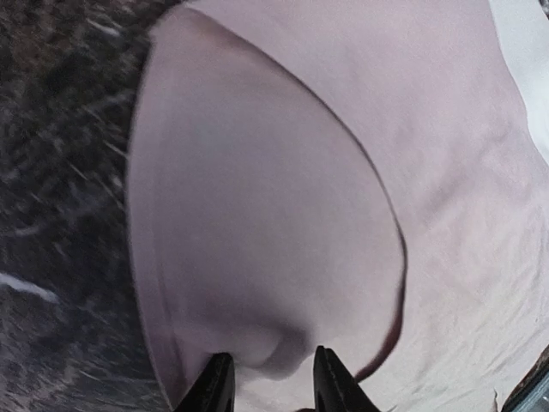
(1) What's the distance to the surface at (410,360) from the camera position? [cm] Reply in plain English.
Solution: Roughly 11 centimetres from the viewpoint.
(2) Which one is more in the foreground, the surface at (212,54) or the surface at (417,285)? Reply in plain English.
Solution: It's the surface at (212,54).
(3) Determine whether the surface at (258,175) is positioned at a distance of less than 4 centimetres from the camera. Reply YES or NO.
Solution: NO
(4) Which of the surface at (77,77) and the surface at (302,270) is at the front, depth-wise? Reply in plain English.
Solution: The surface at (77,77) is in front.
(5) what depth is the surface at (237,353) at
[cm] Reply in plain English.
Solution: Roughly 9 centimetres.
